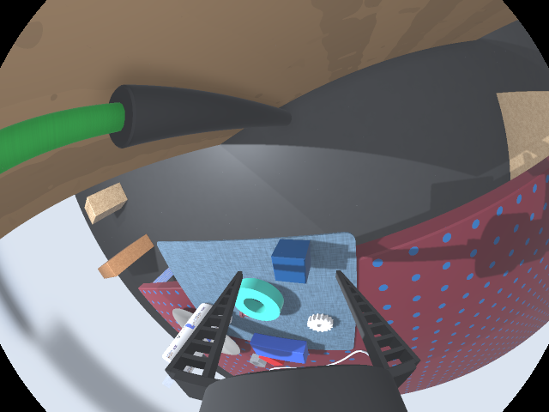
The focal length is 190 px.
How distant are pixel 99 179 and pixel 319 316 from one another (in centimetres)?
66.5

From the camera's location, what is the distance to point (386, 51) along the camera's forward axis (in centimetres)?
51.0

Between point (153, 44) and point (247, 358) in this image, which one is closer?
point (153, 44)

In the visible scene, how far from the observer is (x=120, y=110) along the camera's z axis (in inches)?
6.40

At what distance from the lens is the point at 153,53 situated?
0.166 m

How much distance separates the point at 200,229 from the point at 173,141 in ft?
3.213

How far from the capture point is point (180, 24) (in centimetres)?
14.1

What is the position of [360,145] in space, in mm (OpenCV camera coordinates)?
(431, -302, 856)

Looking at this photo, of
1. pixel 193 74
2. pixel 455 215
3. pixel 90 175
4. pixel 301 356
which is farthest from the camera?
pixel 90 175

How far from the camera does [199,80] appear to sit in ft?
1.018

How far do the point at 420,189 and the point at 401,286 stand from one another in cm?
93.8

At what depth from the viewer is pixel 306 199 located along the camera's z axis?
1.063m

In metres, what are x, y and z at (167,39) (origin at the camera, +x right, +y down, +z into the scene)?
(-0.142, -0.221, 0.157)

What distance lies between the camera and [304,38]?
0.997 ft

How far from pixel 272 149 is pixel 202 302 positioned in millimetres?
859

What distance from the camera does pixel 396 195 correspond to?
0.888m

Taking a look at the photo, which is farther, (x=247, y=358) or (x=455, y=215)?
(x=247, y=358)
